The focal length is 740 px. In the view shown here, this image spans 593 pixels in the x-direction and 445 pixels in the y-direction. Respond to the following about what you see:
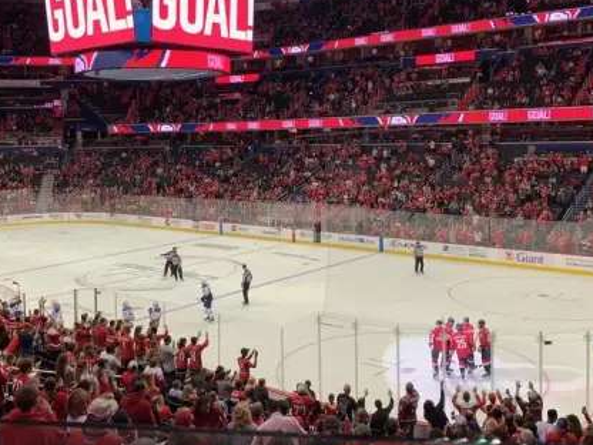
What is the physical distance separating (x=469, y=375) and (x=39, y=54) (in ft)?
157

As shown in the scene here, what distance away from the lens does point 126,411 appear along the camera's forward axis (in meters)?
6.46

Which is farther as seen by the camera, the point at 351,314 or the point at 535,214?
the point at 535,214

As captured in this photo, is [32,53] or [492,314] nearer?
[492,314]

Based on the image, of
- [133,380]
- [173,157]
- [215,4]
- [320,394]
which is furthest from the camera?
[173,157]

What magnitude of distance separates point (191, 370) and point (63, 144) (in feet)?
144

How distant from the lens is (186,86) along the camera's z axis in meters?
52.3

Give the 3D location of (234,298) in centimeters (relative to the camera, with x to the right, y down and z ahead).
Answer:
(-178, 217, 2121)

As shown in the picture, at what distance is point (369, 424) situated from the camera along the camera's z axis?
810cm

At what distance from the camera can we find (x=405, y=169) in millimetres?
33803

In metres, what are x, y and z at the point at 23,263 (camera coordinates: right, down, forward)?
(-10.09, 1.49, 27.19)

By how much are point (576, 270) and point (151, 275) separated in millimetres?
13708

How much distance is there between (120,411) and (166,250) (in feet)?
80.4

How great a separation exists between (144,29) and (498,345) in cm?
1009

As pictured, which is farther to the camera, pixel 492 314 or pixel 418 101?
pixel 418 101

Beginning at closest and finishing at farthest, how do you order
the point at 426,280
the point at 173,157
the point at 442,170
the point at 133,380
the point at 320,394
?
the point at 133,380 → the point at 320,394 → the point at 426,280 → the point at 442,170 → the point at 173,157

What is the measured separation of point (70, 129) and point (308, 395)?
48.6 meters

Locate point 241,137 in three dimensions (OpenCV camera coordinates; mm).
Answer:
(-3517, -5438, 46898)

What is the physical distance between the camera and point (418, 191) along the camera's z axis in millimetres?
31735

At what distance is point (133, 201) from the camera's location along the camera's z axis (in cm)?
3863

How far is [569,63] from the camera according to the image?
34033 mm

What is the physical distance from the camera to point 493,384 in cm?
1349

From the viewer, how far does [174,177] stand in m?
42.9
